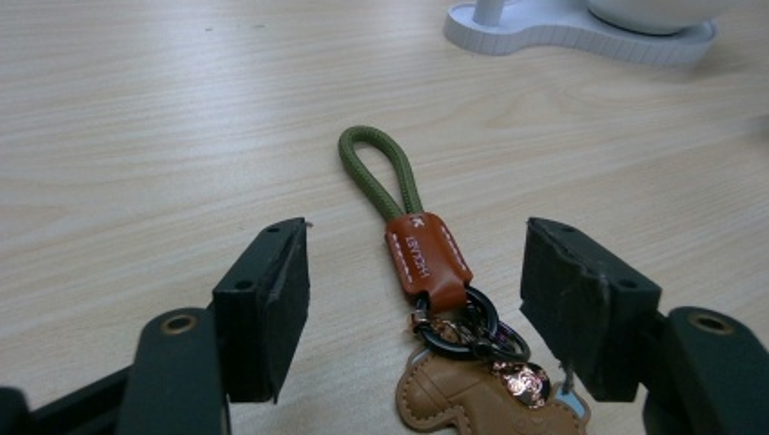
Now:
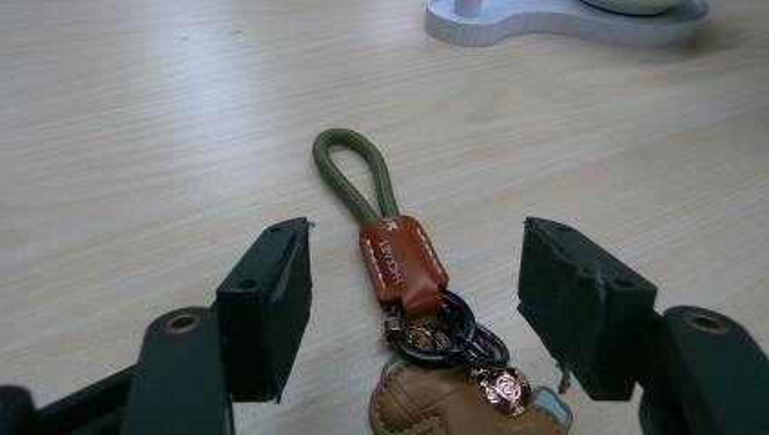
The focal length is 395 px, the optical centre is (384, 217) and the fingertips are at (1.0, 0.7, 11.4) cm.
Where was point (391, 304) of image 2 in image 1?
[417, 297]
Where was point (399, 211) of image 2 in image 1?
[424, 209]
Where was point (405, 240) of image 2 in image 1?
[430, 236]
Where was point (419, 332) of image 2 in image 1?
[445, 325]
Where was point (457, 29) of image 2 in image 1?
[477, 37]
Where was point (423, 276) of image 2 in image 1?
[448, 271]
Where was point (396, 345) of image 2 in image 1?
[422, 336]
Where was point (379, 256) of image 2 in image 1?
[406, 250]
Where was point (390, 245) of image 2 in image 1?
[417, 240]
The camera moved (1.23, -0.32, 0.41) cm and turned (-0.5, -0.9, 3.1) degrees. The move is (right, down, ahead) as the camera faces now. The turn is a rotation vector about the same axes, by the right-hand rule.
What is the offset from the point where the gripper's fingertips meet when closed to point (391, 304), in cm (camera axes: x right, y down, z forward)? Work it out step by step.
Same point in image 1: (417, 297)
Lens distortion: small
Without the rotation = (417, 297) rotated by (0.5, 0.9, -3.1) degrees = (427, 291)
Disparity in x = 427 - 391 = 36 px
Pixels from centre = 427 - 384 = 43 px
Depth = (focal length × move right - pixels from centre × move ahead) / disparity = (395 × 1.23 - 43 × 0.41) / 36 = (485.85 - 17.63) / 36 = 468.22 / 36 = 13.0 cm
Right of the camera = (x - centre x) × depth / focal length = (391 - 384) × 13.0 / 395 = 0.2 cm
Down from the camera = (y - centre y) × depth / focal length = (304 - 217) × 13.0 / 395 = 2.9 cm
From the fingertips = (right, down, depth) - fingertips = (0.2, 2.9, 13.0) - (1.0, 0.7, 11.4) = (-0.8, 2.2, 1.6) cm
Between the fingers? no
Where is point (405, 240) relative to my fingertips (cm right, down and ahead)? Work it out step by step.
Same point in image 1: (430, 236)
Lens distortion: small
Without the rotation = (430, 236) rotated by (0.5, 0.9, -3.1) degrees = (437, 230)
Disparity in x = 437 - 405 = 32 px
Pixels from centre = 437 - 384 = 53 px
Depth = (focal length × move right - pixels from centre × move ahead) / disparity = (395 × 1.23 - 53 × 0.41) / 32 = (485.85 - 21.73) / 32 = 464.12 / 32 = 14.5 cm
Right of the camera = (x - centre x) × depth / focal length = (405 - 384) × 14.5 / 395 = 0.8 cm
Down from the camera = (y - centre y) × depth / focal length = (240 - 217) × 14.5 / 395 = 0.8 cm
From the fingertips = (right, down, depth) - fingertips = (0.8, 0.8, 14.5) - (1.0, 0.7, 11.4) = (-0.2, 0.1, 3.1) cm
Between the fingers? no
